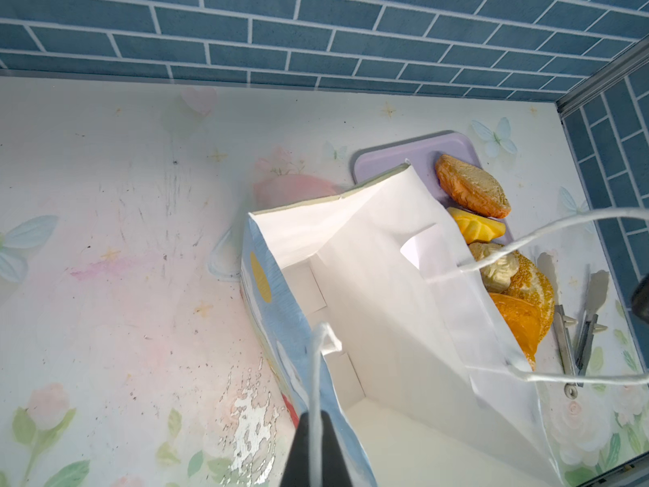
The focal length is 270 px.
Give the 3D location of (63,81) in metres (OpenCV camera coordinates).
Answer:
(-0.370, -0.214, 0.390)

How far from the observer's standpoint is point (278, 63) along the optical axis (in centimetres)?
47.1

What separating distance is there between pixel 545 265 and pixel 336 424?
60.6 centimetres

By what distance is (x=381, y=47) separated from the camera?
481 mm

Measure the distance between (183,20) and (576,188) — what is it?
2.683ft

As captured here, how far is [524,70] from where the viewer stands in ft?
1.99

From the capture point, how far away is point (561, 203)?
0.62m

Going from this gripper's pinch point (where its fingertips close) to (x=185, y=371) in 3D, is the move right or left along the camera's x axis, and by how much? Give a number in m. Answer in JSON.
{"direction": "left", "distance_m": 0.177}

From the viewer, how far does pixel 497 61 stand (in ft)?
1.85

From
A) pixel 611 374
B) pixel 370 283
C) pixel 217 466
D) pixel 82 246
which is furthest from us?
pixel 611 374

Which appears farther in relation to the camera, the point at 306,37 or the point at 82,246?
the point at 306,37

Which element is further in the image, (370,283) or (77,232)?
(77,232)

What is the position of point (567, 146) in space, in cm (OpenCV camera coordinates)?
(55.9, -20.6, 67.5)

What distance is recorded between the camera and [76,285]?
33.0 cm

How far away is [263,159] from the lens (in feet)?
1.46

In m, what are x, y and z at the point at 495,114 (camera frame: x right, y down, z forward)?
(0.371, -0.258, 0.633)

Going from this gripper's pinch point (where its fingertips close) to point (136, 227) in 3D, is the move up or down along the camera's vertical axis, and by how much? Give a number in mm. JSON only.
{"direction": "up", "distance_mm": 78}

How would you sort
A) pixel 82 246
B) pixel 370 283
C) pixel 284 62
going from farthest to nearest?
1. pixel 284 62
2. pixel 82 246
3. pixel 370 283

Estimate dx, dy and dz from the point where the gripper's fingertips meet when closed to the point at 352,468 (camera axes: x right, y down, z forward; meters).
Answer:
(0.018, 0.042, 0.033)

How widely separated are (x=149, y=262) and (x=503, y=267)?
511 mm

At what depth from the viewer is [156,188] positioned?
38.7 cm

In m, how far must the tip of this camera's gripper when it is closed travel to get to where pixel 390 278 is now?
0.17

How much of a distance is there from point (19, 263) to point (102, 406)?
195 mm

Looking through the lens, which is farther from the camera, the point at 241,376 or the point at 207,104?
the point at 207,104

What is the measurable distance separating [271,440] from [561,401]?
1.710 ft

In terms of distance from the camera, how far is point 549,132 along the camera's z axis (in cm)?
67.1

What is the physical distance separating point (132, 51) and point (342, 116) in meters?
0.33
